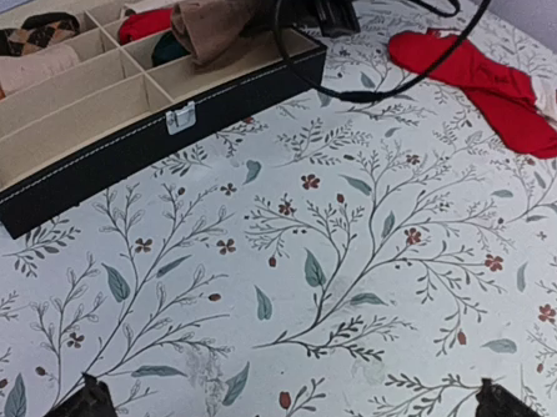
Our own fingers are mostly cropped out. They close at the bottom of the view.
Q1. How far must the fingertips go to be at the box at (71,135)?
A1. I'd put it at 33 centimeters.

